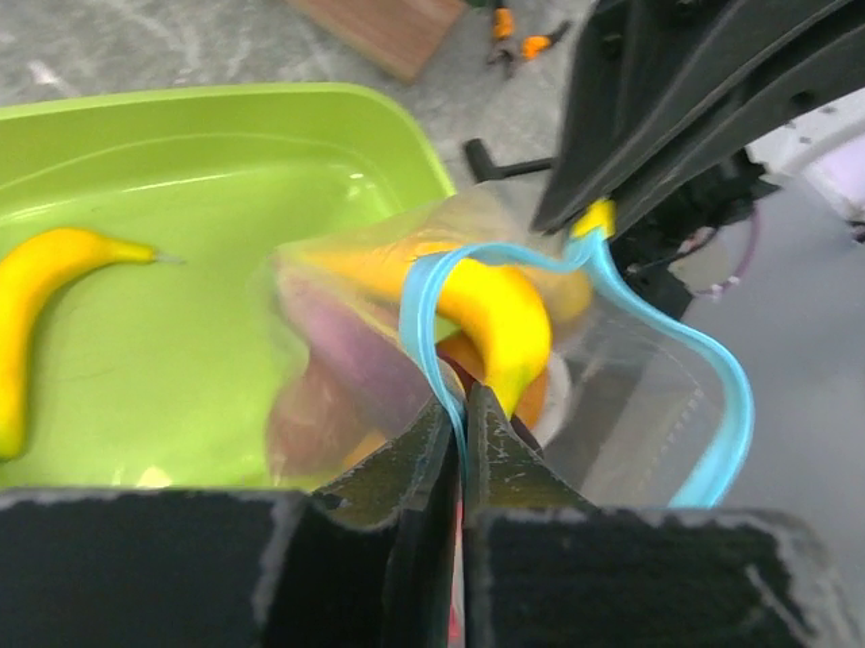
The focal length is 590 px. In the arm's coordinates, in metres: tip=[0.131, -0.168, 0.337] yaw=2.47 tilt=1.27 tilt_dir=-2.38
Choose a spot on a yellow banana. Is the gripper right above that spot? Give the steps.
Yellow banana: at (61, 253)
Spot straight below the gripper: (306, 488)
Error right in the picture ~ -0.177 m
Error up in the picture ~ 0.139 m
Picture right, in the arm's axes = (cos(yaw), sin(yaw)) = (cos(2.47), sin(2.47)) = (-0.783, 0.622)
Picture up, in the arm's axes = (-sin(yaw), cos(yaw)) = (-0.622, -0.783)
Move = error right * picture right + error up * picture up = -0.177 * (-0.783, 0.622) + 0.139 * (-0.622, -0.783) = (0.052, -0.219) m
Goal = tip + move = (0.131, -0.168) + (0.052, -0.219) = (0.183, -0.387) m
Length of the move = sqrt(0.052**2 + (-0.219)**2) = 0.225 m
Lined up (within 0.02 m)? 0.225 >= 0.02, so no
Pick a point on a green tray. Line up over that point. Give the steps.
Green tray: at (208, 172)
Spot straight below the gripper: (306, 488)
Error right in the picture ~ -0.105 m
Error up in the picture ~ 0.236 m
Picture right, in the arm's axes = (cos(yaw), sin(yaw)) = (cos(2.47), sin(2.47)) = (-0.783, 0.622)
Picture up, in the arm's axes = (-sin(yaw), cos(yaw)) = (-0.622, -0.783)
Move = error right * picture right + error up * picture up = -0.105 * (-0.783, 0.622) + 0.236 * (-0.622, -0.783) = (-0.065, -0.250) m
Goal = tip + move = (0.131, -0.168) + (-0.065, -0.250) = (0.066, -0.418) m
Length of the move = sqrt((-0.065)**2 + (-0.250)**2) = 0.258 m
Already lined up (within 0.02 m)? 0.258 >= 0.02, so no
